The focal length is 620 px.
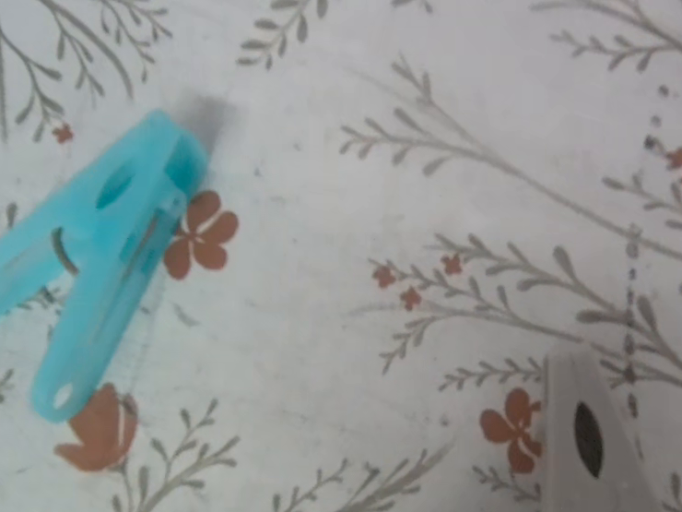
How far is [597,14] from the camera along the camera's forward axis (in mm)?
132

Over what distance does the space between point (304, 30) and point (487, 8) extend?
0.039 m

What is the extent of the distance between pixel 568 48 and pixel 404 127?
1.48 inches

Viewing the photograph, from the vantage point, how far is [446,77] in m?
0.134

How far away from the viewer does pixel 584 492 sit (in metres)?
0.103

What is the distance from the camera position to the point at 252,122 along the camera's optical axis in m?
0.140

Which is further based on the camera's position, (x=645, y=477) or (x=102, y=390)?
(x=102, y=390)

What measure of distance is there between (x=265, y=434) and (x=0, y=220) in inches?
2.79

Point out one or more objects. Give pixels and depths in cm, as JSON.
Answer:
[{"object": "teal clothespin", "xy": [93, 251], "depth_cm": 12.4}, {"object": "grey clothespin", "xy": [600, 509], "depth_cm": 10.1}]

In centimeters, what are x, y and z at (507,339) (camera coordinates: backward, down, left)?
(-11.5, 1.5, -3.2)

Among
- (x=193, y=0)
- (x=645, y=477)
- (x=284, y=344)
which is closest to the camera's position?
(x=645, y=477)

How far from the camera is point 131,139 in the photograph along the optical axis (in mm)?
130

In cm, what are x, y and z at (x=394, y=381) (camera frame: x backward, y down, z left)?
(-11.7, 2.2, -1.1)

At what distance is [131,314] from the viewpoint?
0.131 m

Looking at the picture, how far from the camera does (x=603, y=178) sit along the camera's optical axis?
121mm

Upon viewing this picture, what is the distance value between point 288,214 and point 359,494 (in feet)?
0.177

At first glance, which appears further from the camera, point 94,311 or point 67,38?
point 67,38

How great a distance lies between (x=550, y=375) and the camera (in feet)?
0.363
